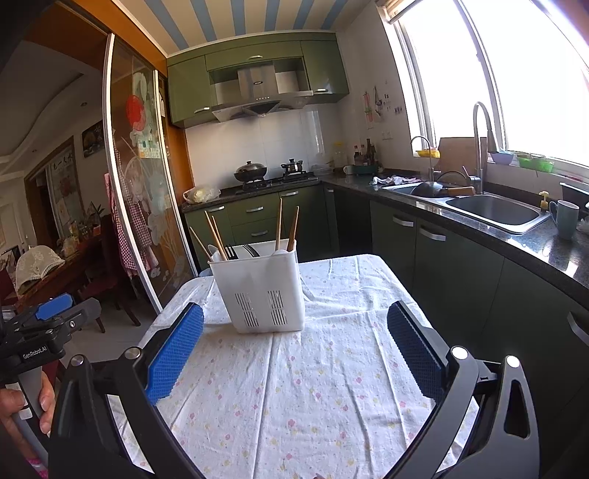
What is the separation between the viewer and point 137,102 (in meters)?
1.106

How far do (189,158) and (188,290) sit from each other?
83.62 inches

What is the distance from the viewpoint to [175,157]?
74.74 inches

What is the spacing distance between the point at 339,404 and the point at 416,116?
5.856 ft

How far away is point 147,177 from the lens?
1.318m

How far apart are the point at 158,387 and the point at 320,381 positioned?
0.280 meters

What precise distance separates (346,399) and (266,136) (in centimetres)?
248.8

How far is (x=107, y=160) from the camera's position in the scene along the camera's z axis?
0.844 metres

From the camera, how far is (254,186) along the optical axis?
2.105m

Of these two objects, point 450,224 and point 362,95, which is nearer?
point 450,224

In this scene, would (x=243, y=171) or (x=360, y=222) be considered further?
(x=243, y=171)

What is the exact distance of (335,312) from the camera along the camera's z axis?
1.383ft

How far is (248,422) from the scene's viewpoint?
0.228 meters

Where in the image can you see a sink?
[493, 210]

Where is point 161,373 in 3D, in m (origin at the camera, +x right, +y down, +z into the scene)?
(-0.051, 0.050, 0.066)

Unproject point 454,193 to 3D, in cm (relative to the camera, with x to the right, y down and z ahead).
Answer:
(68.2, -20.8, 76.5)

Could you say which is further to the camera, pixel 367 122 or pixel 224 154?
pixel 224 154

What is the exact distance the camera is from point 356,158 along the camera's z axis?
1953mm
